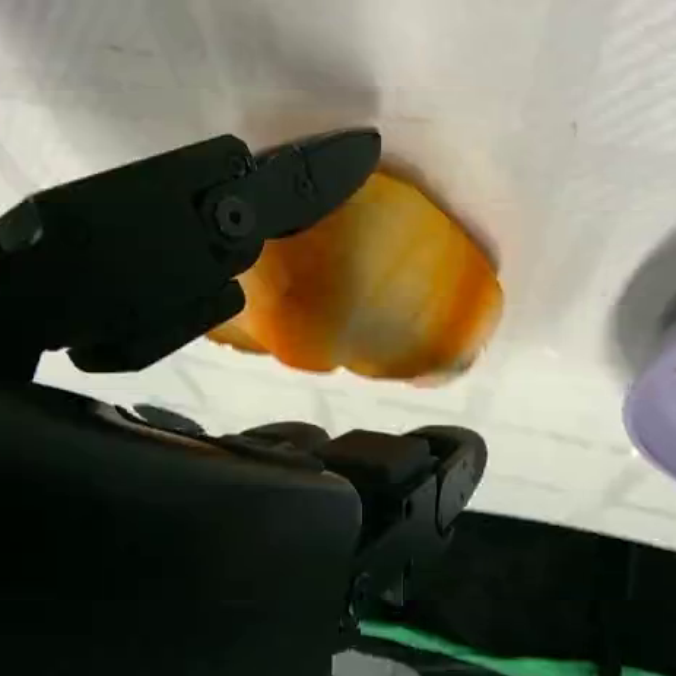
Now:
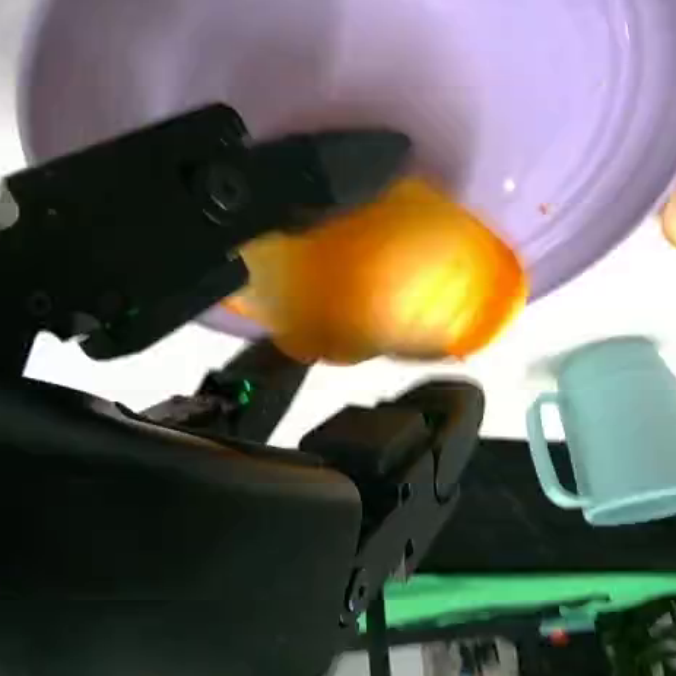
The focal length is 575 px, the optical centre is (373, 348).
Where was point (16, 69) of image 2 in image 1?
[655, 252]
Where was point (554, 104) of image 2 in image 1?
out of view
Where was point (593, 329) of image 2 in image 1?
out of view
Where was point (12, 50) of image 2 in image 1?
[667, 240]
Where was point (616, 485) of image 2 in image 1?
out of view
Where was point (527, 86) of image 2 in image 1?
out of view
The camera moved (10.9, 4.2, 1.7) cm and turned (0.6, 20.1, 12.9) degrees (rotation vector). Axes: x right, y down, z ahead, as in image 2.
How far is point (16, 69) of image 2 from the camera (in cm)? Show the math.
Match in image 1: (655, 252)
Lens distortion: small
Without the rotation = (655, 252) rotated by (-0.6, -20.1, -12.9) degrees = (411, 233)
Disparity in x = 411 − 16 = 395 px
Pixels from centre = 411 − 373 = 38 px
Depth = (focal length × move right − pixels from centre × move ahead) ÷ disparity = (575 × 10.9 − 38 × 1.7) ÷ 395 = (6267.5 − 64.6) ÷ 395 = 6202.9 ÷ 395 = 15.7 cm
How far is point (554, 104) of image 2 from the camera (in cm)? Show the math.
Match in image 1: out of view, so can't triangulate
Estimated depth ≈ 18.1 cm
